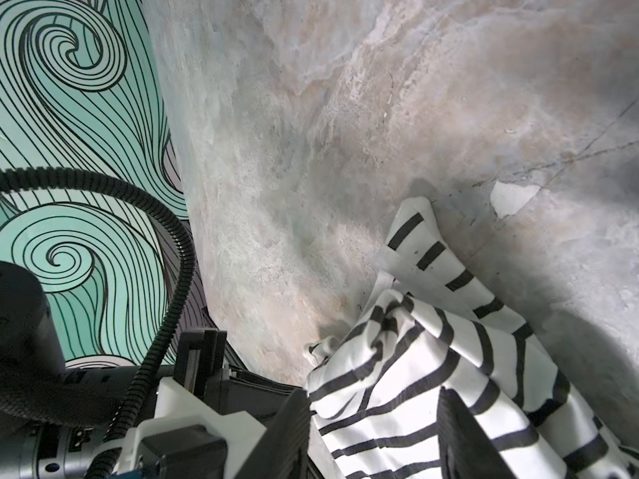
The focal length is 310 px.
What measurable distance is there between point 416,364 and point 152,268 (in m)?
0.619

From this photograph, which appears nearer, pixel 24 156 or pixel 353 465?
pixel 353 465

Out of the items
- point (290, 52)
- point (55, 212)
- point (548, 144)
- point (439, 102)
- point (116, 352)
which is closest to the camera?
point (548, 144)

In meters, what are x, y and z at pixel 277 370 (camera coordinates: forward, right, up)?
(0.413, -0.049, -0.156)

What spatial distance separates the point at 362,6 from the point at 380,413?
19.6cm

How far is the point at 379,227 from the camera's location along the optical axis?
0.614ft

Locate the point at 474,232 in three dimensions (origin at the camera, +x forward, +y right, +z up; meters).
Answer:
(0.136, 0.073, 0.003)

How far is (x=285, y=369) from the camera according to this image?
0.387 m

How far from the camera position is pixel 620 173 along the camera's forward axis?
0.088 meters

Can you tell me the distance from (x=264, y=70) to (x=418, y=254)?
18.7 cm

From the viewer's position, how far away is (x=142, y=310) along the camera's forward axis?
2.171 feet

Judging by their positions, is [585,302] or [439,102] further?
[439,102]

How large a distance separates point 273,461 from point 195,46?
38.3cm

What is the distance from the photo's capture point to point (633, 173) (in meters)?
0.085

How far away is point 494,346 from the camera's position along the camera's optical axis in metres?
0.115

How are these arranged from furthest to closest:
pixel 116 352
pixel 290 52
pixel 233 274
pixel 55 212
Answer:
pixel 116 352
pixel 55 212
pixel 233 274
pixel 290 52

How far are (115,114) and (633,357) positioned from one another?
2.144 ft

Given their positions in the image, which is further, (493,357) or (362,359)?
(362,359)

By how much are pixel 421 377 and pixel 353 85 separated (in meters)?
0.148

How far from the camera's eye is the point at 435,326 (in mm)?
119

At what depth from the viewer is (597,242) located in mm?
98

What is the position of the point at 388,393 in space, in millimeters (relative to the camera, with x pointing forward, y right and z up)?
(150, 35, -70)

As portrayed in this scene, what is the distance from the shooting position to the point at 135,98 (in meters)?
0.542
